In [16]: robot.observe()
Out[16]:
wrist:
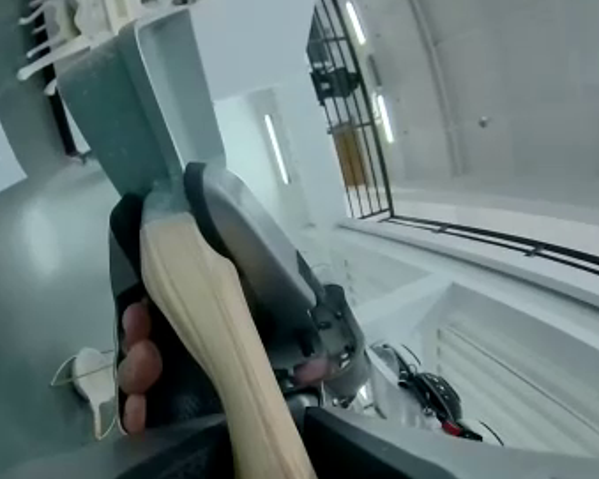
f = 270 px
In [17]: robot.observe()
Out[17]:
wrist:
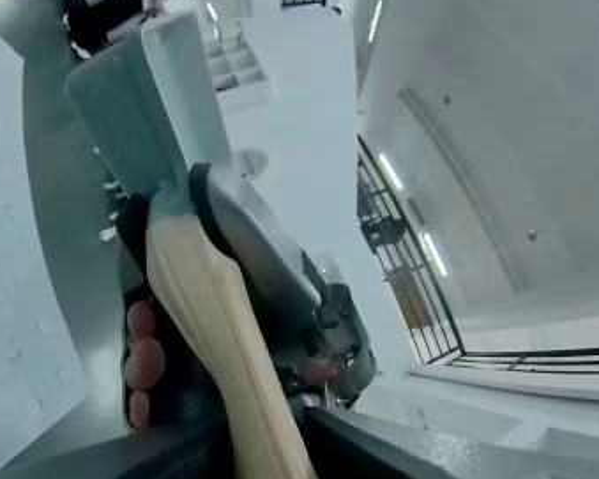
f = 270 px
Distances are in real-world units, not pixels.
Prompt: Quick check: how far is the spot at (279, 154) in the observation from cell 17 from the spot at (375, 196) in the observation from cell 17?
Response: ~2.54 m.

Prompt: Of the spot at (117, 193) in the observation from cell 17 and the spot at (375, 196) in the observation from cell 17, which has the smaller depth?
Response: The spot at (117, 193) in the observation from cell 17.

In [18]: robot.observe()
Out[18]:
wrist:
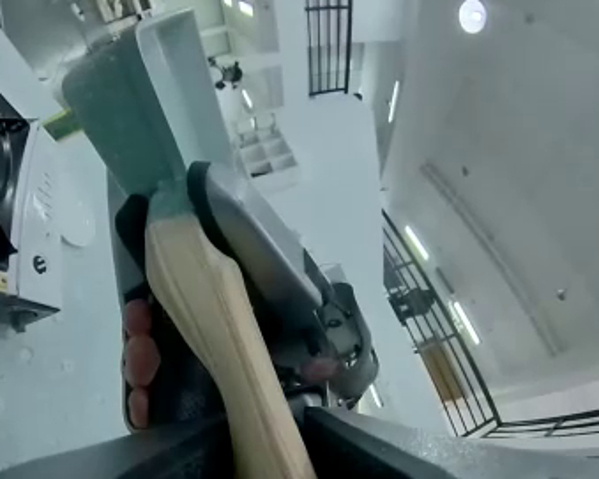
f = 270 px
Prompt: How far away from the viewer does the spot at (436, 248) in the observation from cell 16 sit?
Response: ~2.05 m.

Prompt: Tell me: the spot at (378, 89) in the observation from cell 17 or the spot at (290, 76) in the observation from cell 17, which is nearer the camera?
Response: The spot at (290, 76) in the observation from cell 17.

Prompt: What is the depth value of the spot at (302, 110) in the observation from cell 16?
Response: ~3.99 m.

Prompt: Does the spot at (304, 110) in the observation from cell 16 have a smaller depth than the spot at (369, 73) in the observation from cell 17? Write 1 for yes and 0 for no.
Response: 1

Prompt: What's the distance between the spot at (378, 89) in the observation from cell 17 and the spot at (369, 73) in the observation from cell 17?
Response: ~0.54 m.

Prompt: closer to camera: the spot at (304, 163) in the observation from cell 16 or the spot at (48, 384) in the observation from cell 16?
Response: The spot at (48, 384) in the observation from cell 16.

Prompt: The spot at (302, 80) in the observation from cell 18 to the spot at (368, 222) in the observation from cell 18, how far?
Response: ~2.79 m.

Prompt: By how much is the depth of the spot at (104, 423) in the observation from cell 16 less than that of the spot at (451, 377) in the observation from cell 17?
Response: 1.31 m.

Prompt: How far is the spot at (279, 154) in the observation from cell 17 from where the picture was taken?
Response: ~2.69 m.

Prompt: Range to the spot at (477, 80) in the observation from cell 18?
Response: ~4.44 m.

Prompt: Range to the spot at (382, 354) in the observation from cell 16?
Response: ~1.44 m.

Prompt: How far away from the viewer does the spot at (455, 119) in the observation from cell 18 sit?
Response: ~5.23 m.

